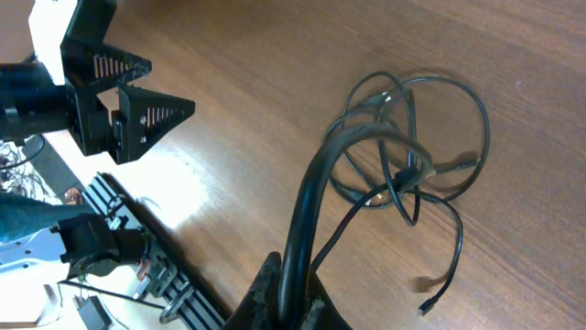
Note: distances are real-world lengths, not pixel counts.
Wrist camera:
### How much distance lies between the point at (432, 146) and the point at (535, 178), point to point?
130 millimeters

### Which is the more distant of the point at (535, 178) and the point at (236, 208)?
The point at (236, 208)

### whether the point at (163, 218) is farther from the viewer than the point at (542, 277)
Yep

